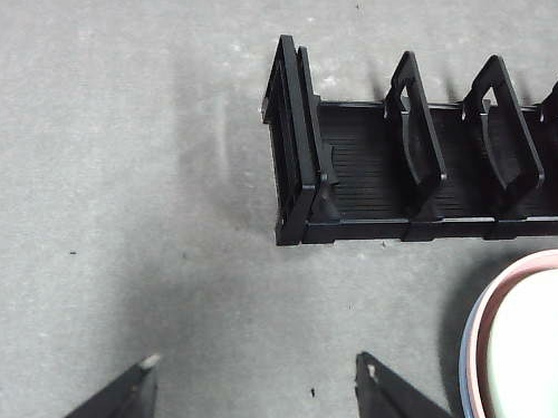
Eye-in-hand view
Operator: whats the distance gripper tips -> the rack seen at (429, 193)
(1) 11.4 cm (2) 24.7 cm
Robot: (2)
